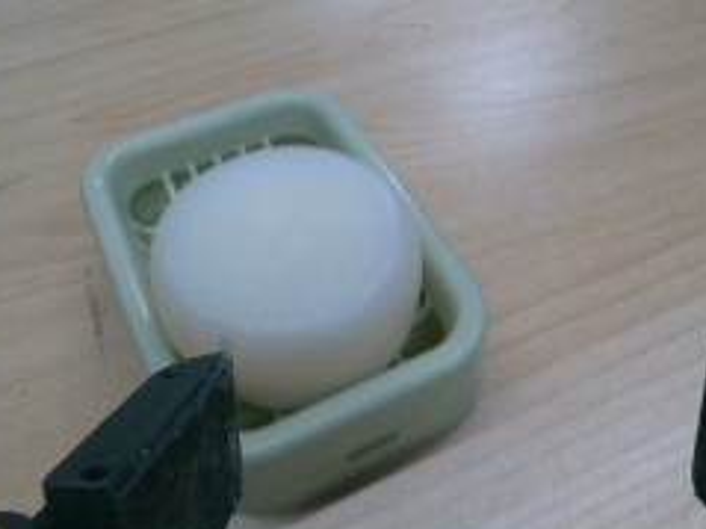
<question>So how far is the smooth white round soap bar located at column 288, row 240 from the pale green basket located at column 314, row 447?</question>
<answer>About 0.049 m.</answer>
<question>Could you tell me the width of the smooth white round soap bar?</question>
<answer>About 0.064 m.</answer>
